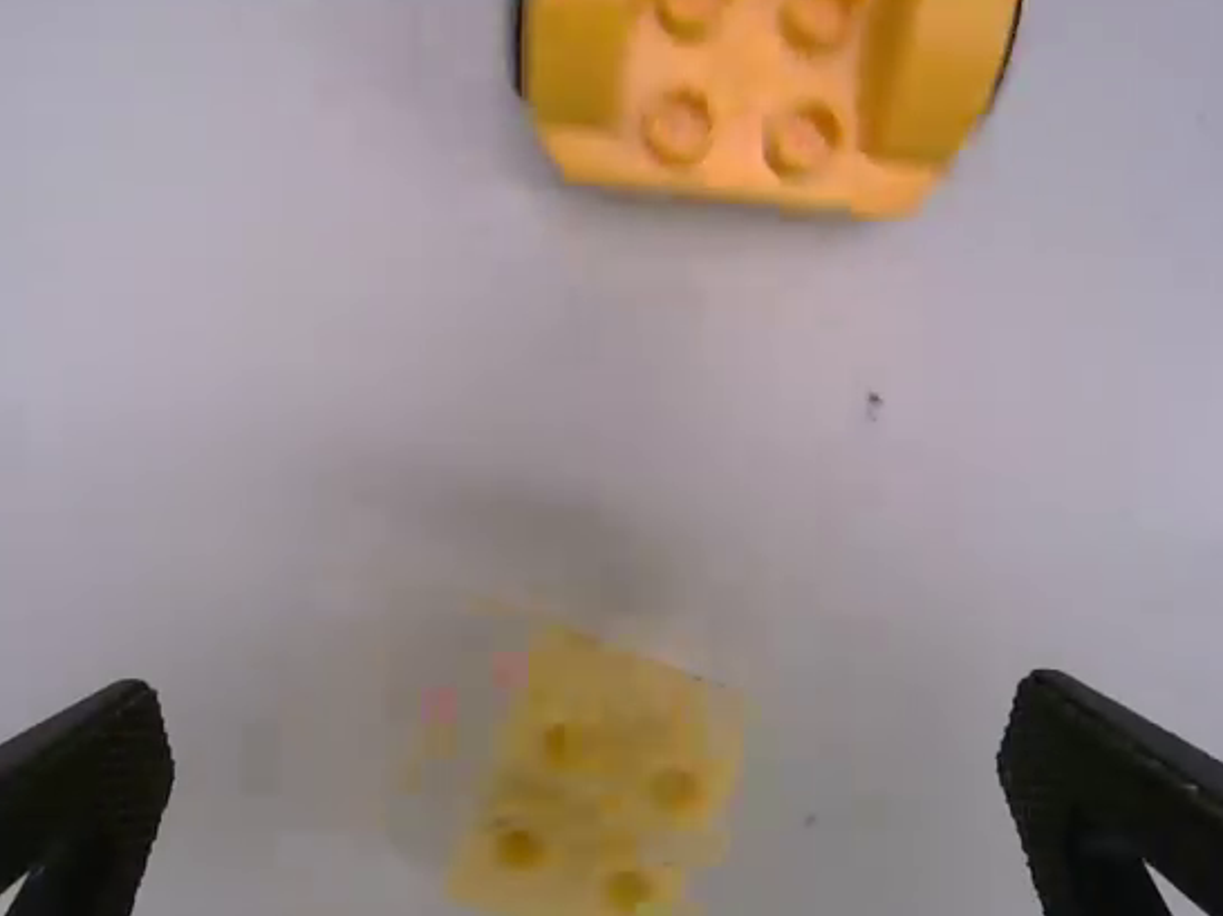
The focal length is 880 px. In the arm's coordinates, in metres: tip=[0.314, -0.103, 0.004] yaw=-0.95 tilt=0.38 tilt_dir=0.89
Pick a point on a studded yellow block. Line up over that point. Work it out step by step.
Studded yellow block: pixel (767, 32)
Where the gripper would land: (615, 603)
Offset right in the image ≈ 0.020 m
Offset up in the image ≈ 0.079 m
Image right, in the arm's axes = (cos(yaw), sin(yaw)) = (cos(-0.95), sin(-0.95)) = (0.582, -0.813)
Image up, in the arm's axes = (-sin(yaw), cos(yaw)) = (0.813, 0.582)
Move = offset right * image right + offset up * image up = 0.020 * (0.582, -0.813) + 0.079 * (0.813, 0.582) = (0.076, 0.030) m
Target = tip + move = (0.314, -0.103) + (0.076, 0.030) = (0.390, -0.073) m
Length of the move = sqrt(0.076^2 + 0.030^2) = 0.082 m
Lined up before the move (within 0.02 m)? 0.082 >= 0.02, so no
